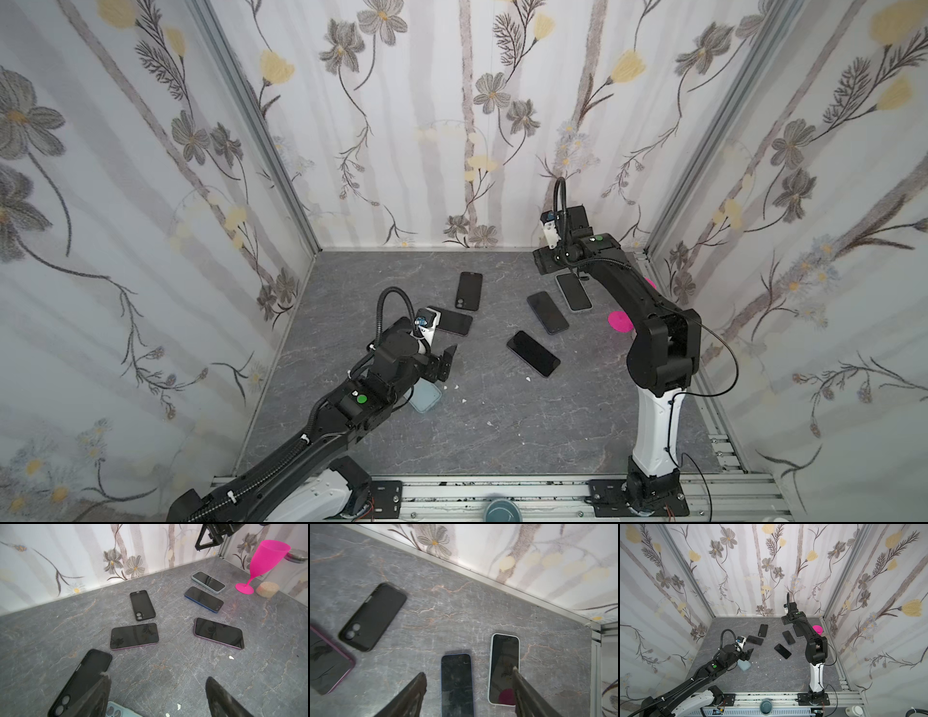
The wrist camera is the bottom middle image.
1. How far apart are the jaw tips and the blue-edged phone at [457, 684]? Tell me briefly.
The gap between the jaw tips and the blue-edged phone at [457, 684] is about 17.7 cm.
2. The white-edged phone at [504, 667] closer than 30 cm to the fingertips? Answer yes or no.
Yes.
